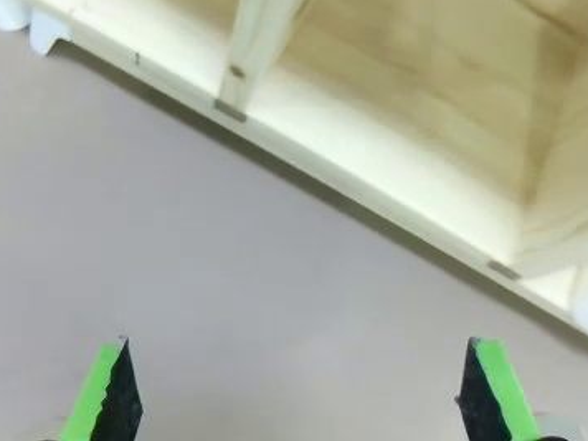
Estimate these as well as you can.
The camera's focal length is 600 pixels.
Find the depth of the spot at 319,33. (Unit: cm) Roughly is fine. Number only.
35
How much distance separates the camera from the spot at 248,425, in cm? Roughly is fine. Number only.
35
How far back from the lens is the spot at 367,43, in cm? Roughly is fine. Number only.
36
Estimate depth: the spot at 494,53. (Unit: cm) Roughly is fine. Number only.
38
